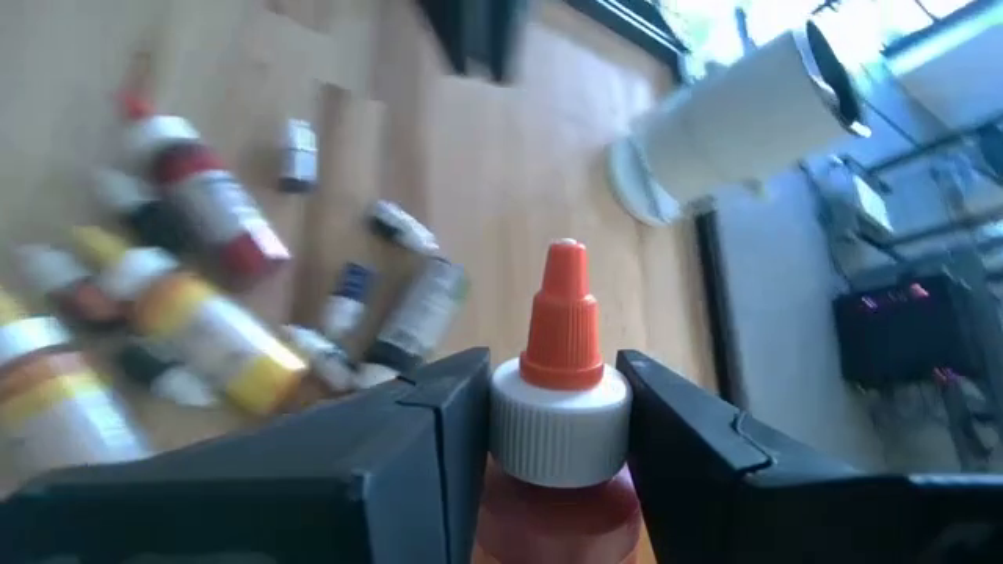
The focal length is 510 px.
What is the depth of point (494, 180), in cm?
41.6
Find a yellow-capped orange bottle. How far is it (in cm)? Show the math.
Pixel: (182, 314)
Opposite edges: (75, 233), (290, 394)
Apparent span = sqrt((290 - 75)**2 + (394 - 233)**2) = 269 px
Actual span ~ 13.0 cm
Distance from the camera = focal length * actual span / apparent span = 510 * 13.0 / 269 = 24.6 cm
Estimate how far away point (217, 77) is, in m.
0.307
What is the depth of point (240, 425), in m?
0.264
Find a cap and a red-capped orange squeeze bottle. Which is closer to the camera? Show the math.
Cap: pixel (54, 268), depth ~ 23.6 cm
Red-capped orange squeeze bottle: pixel (558, 503), depth ~ 8.8 cm
Depths: 8.8 < 23.6
Answer: red-capped orange squeeze bottle
